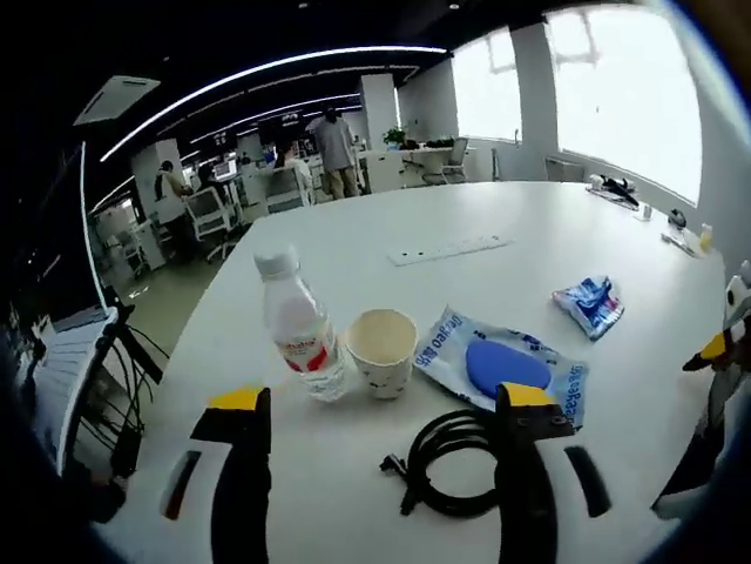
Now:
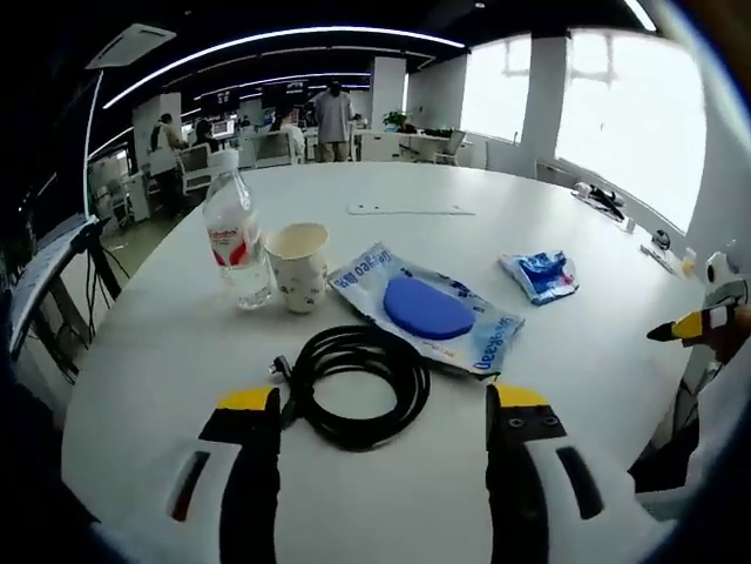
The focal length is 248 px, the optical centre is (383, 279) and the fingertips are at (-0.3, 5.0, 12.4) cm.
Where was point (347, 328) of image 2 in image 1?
[450, 415]
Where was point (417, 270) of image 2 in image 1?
[489, 331]
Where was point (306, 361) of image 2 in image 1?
[418, 456]
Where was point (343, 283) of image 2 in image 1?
[424, 361]
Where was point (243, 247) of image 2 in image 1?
[323, 354]
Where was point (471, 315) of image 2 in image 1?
[546, 370]
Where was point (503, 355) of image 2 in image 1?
[583, 408]
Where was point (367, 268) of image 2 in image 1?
[443, 338]
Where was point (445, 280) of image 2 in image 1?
[516, 335]
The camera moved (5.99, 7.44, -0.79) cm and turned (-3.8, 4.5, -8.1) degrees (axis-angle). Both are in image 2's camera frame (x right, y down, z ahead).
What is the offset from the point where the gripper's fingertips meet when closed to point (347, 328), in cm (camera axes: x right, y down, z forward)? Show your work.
Match in image 1: (450, 415)
Lens distortion: too large to triangulate
Depth by eye ≈ 22.0 cm
Right of the camera = (x - centre x) × depth / focal length = (347 - 383) × 22.0 / 248 = -3.2 cm
Down from the camera = (y - centre y) × depth / focal length = (328 - 279) × 22.0 / 248 = 4.3 cm
From the fingertips = (right, down, depth) - fingertips = (-3.2, 4.3, 22.0) - (-0.3, 5.0, 12.4) = (-2.9, -0.7, 9.6) cm
Would the fingertips close on that exact spot? no
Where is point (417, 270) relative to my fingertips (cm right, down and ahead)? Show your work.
Match in image 1: (489, 331)
Lens distortion: too large to triangulate
Depth by eye ≈ 31.9 cm
Right of the camera = (x - centre x) × depth / focal length = (417 - 383) × 31.9 / 248 = 4.4 cm
Down from the camera = (y - centre y) × depth / focal length = (270 - 279) × 31.9 / 248 = -1.2 cm
From the fingertips = (right, down, depth) - fingertips = (4.4, -1.2, 31.9) - (-0.3, 5.0, 12.4) = (4.7, -6.2, 19.5) cm
Would the fingertips close on that exact spot? no
